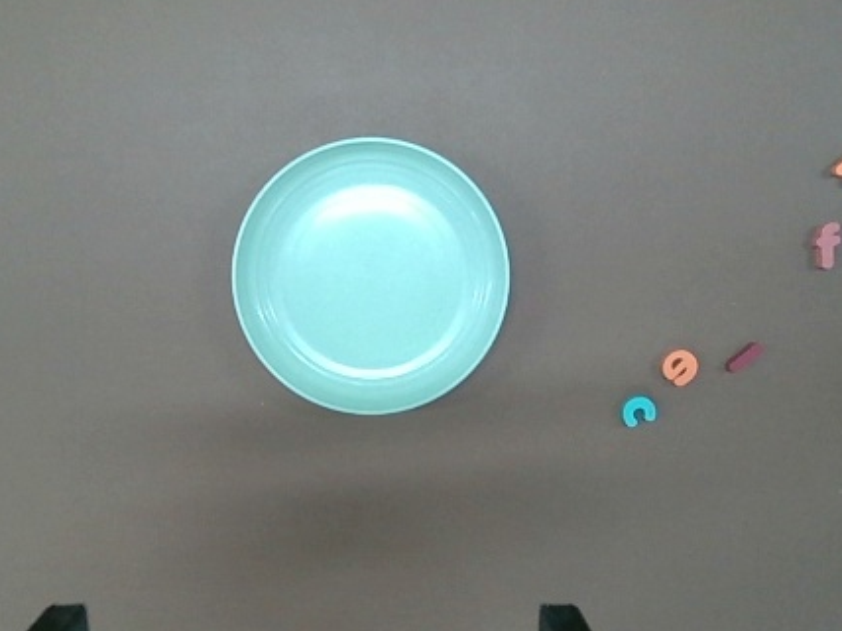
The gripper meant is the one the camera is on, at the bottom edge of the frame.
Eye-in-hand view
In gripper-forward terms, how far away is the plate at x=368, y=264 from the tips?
Roughly 402 mm.
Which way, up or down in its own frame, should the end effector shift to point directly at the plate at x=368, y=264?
Go up.
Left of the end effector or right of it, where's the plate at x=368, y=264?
It's right for the plate at x=368, y=264.
